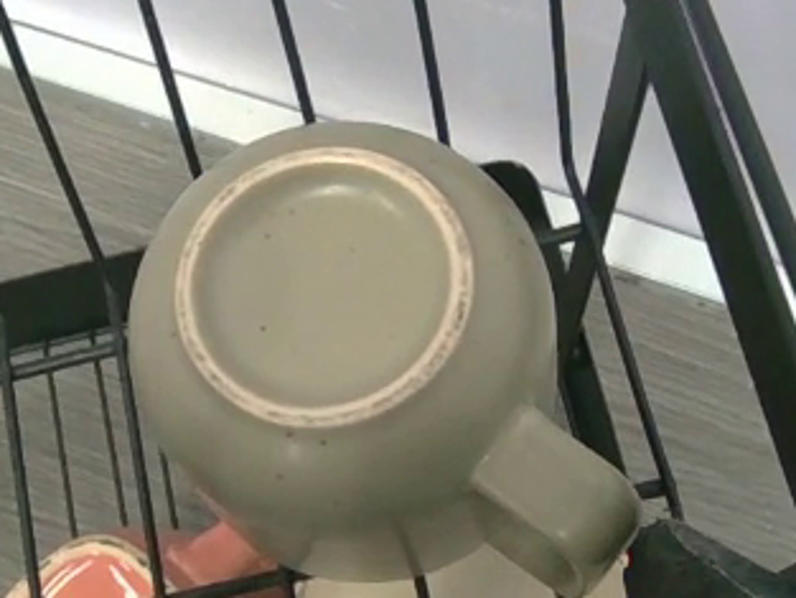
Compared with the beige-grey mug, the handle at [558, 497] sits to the right in the photo.
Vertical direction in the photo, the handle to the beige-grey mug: up.
